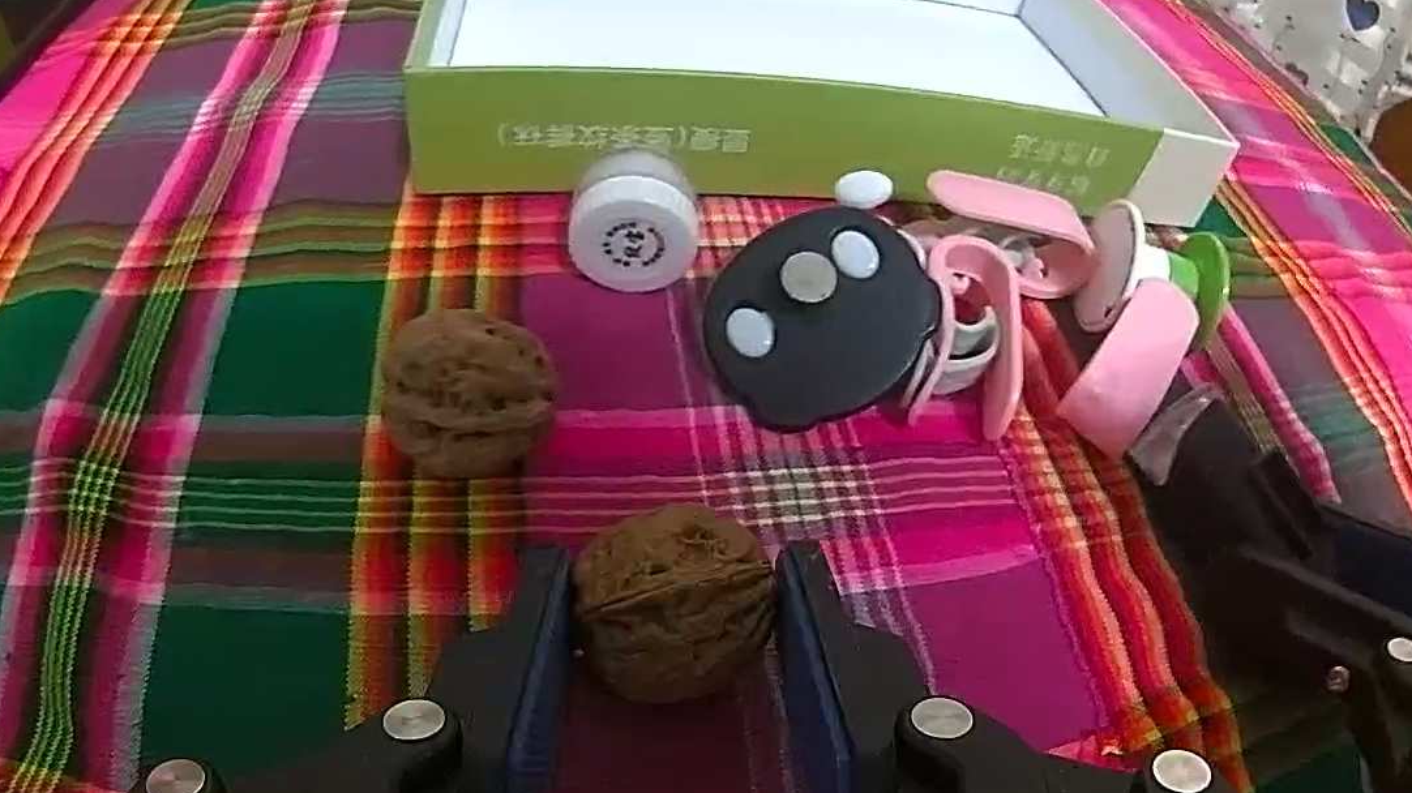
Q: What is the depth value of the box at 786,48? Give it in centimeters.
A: 25.9 cm.
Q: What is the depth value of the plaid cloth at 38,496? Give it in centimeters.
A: 12.3 cm.
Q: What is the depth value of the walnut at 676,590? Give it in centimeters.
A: 10.4 cm.
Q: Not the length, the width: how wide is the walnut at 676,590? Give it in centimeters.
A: 2.8 cm.
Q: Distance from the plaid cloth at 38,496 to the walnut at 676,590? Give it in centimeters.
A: 13.0 cm.
